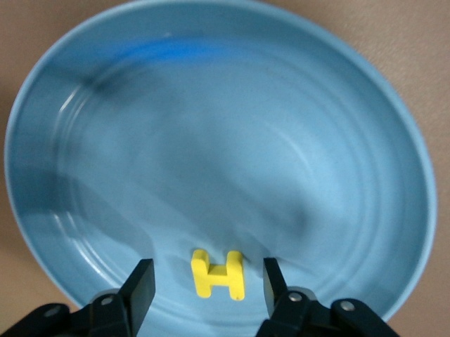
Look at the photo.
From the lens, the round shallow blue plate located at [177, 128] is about 128 millimeters away.
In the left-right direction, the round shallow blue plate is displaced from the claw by 13 millimeters to the left.
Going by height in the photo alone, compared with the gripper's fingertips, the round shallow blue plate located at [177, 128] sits higher.
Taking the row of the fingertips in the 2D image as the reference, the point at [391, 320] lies below it.
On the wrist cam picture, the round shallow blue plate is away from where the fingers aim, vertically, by 83 millimeters up.
